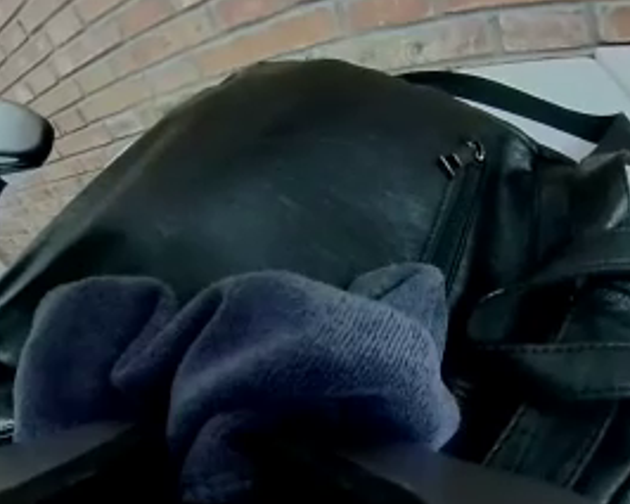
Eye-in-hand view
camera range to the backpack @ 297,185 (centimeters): 16.6
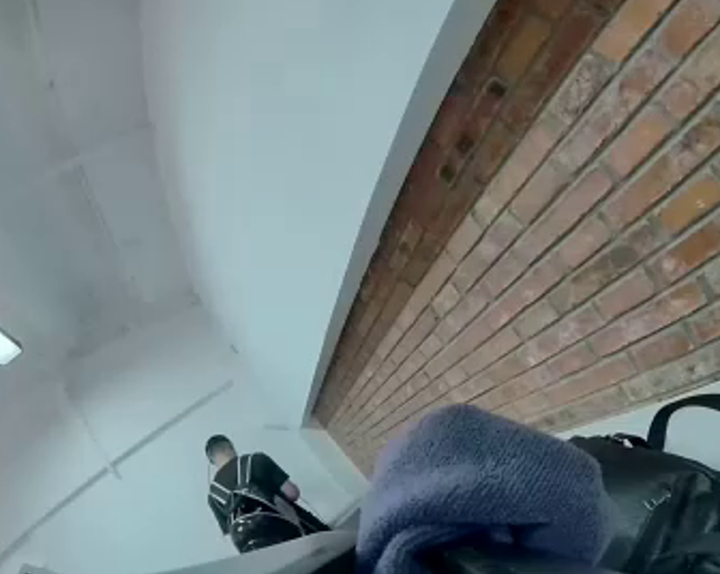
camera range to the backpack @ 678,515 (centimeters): 17.8
